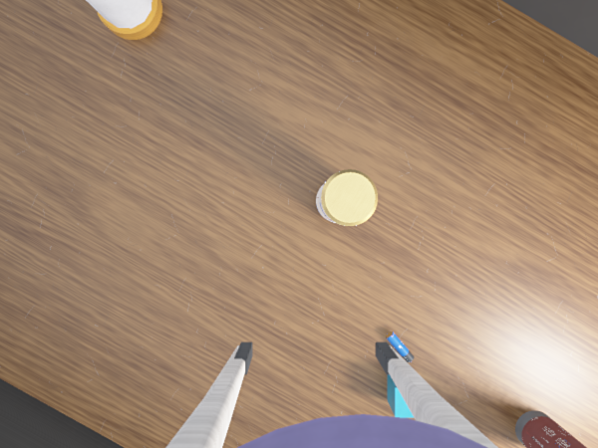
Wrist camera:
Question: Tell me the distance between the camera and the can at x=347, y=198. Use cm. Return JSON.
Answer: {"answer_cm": 39}

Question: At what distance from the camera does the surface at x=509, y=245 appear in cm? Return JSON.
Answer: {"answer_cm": 51}

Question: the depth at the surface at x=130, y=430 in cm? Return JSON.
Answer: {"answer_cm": 52}

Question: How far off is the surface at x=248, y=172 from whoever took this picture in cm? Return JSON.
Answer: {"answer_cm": 51}

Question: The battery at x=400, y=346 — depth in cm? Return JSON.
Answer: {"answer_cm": 50}

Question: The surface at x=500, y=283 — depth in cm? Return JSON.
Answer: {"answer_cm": 52}

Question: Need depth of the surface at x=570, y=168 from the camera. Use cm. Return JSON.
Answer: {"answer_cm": 51}

